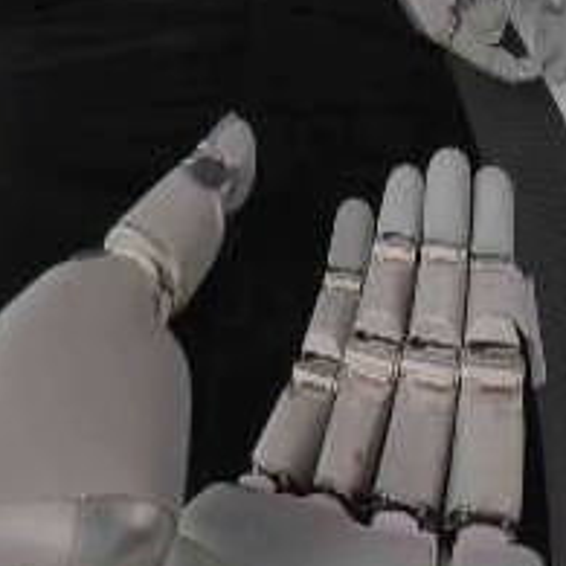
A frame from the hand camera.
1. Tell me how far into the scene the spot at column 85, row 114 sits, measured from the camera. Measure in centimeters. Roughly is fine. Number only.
90
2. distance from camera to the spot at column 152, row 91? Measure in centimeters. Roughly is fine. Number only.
94
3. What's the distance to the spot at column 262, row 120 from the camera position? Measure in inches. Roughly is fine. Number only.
35
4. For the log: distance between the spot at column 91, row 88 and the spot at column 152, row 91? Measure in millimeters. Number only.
191
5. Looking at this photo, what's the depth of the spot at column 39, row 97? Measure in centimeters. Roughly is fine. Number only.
94
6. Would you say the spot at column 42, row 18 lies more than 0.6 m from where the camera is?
Yes
